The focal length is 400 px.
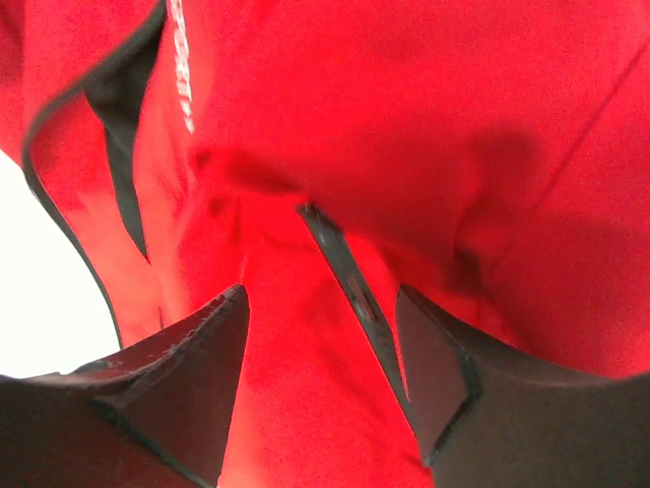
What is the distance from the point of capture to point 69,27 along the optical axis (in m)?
0.204

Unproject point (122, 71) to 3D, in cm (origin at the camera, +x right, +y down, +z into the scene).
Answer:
(-11.1, -9.5, 21.2)

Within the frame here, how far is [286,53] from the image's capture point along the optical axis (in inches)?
6.05

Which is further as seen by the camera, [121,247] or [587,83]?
[121,247]

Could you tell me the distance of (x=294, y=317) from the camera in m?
0.216

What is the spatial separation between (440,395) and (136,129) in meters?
0.218

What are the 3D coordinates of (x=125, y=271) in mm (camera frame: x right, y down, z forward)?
(-152, 19, 297)

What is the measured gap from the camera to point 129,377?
0.210 feet

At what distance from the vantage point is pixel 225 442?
0.117 meters

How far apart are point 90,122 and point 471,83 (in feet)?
0.715

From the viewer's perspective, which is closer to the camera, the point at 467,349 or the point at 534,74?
the point at 467,349

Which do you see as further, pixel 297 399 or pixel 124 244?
pixel 124 244

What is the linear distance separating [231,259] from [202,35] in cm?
10.4

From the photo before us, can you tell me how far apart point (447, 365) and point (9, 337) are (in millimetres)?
436

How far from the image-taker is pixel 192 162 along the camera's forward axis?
0.592 feet

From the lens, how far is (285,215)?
0.197 meters

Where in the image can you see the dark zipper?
[351, 290]

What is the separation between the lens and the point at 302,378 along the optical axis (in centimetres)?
22.0
